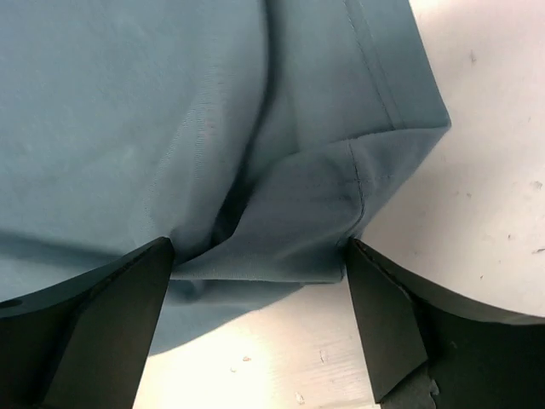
the spot at (473, 101) camera range (cm): 13.5
the hem near (381, 165) camera range (cm): 14.3
the spot at (165, 130) camera range (cm): 15.4
